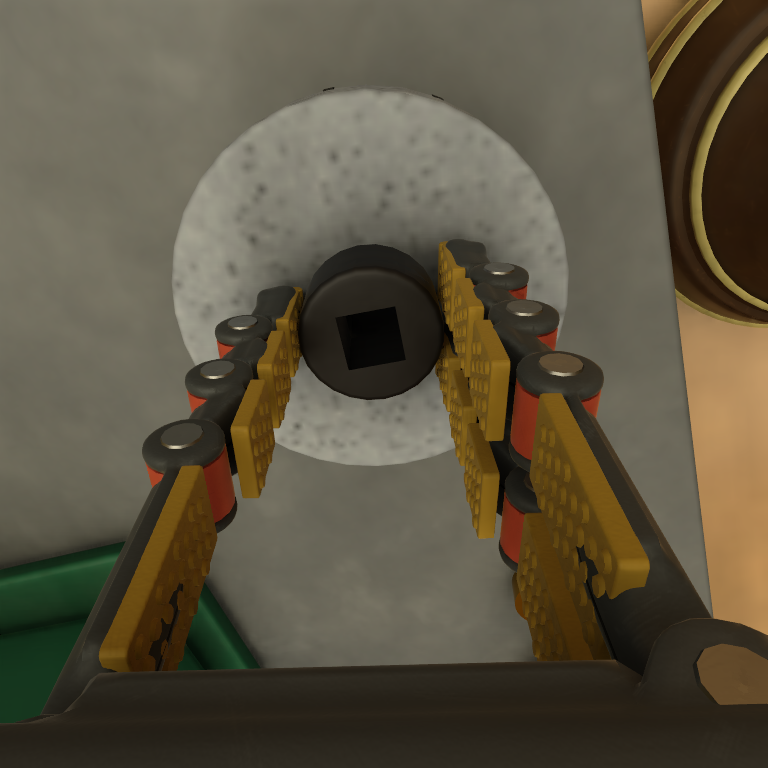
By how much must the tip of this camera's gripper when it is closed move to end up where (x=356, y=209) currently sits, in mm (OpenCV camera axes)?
(-4, -38, 3)

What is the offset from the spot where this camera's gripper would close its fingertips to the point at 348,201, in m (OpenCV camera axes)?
(-0.006, -0.040, 0.002)

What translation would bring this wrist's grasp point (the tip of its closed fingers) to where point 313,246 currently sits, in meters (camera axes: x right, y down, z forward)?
(-0.017, -0.029, 0.009)

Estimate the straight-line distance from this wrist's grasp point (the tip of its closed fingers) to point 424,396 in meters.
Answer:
0.042

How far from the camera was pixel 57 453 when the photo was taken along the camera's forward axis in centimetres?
32.9

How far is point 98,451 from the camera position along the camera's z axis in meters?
0.326

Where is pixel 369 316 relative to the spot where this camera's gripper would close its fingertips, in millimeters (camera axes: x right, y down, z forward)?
(-1, -11, 36)

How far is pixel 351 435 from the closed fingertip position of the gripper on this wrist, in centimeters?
5.3

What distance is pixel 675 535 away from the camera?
1.069ft

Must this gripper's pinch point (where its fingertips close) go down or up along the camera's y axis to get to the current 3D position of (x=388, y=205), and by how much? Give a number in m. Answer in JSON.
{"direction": "up", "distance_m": 0.039}

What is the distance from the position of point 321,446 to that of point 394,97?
0.380ft

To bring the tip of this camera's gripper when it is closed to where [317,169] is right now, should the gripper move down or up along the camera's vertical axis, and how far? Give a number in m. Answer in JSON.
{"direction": "up", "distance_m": 0.048}

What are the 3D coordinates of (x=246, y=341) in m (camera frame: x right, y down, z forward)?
(-0.035, -0.011, 0.149)

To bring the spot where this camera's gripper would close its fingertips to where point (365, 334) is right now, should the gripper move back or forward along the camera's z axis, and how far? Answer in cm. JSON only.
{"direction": "forward", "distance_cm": 2.4}

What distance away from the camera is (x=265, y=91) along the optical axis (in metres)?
0.233

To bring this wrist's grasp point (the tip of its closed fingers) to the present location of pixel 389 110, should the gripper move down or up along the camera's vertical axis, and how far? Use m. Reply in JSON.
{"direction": "up", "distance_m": 0.061}

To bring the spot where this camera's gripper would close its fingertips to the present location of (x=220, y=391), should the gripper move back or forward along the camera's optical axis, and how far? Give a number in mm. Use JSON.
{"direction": "back", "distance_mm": 41}

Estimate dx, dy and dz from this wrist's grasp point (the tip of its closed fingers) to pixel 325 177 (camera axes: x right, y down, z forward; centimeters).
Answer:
(-1.3, -4.6, -0.1)

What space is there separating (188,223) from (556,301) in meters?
0.114
